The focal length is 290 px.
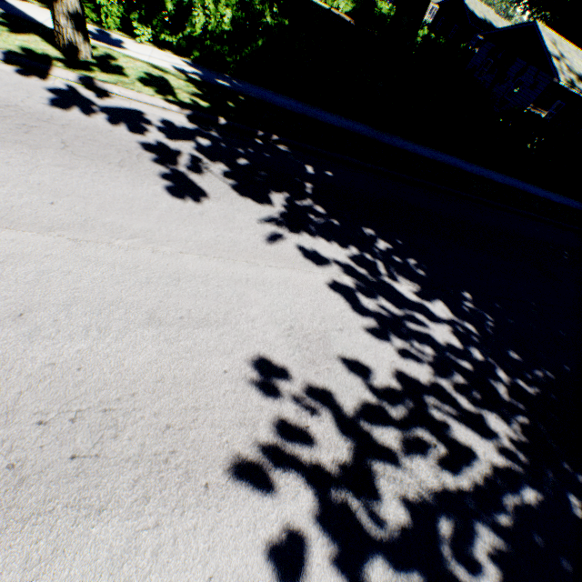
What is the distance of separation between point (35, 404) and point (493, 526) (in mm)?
5059

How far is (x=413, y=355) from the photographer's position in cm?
462

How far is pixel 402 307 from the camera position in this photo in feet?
17.2

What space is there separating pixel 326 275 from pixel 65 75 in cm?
664

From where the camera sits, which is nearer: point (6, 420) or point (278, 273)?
point (6, 420)

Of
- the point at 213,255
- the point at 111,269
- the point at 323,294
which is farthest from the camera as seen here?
the point at 323,294

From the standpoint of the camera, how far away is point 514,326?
612 cm

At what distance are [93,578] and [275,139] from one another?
809cm

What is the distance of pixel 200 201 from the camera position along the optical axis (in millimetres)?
5098

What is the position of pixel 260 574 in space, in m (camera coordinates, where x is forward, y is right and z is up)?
(2.49, -0.26, -2.43)

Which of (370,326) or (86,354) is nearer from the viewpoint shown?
(86,354)

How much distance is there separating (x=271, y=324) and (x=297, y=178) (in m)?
4.13

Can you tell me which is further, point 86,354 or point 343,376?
point 343,376

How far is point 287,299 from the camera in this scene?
4.43m

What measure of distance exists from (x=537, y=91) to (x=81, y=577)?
116ft

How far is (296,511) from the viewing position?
2854 millimetres

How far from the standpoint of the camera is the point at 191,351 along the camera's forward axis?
11.3 feet

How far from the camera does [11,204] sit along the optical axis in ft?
12.4

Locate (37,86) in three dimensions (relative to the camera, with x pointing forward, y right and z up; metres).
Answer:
(5.48, -4.77, 3.84)

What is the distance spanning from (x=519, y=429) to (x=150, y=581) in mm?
5085

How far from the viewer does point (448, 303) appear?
582 cm

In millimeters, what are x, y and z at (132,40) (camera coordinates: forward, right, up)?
(7984, -4354, 6874)

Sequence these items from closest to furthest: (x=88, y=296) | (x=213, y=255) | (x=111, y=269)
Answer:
1. (x=88, y=296)
2. (x=111, y=269)
3. (x=213, y=255)
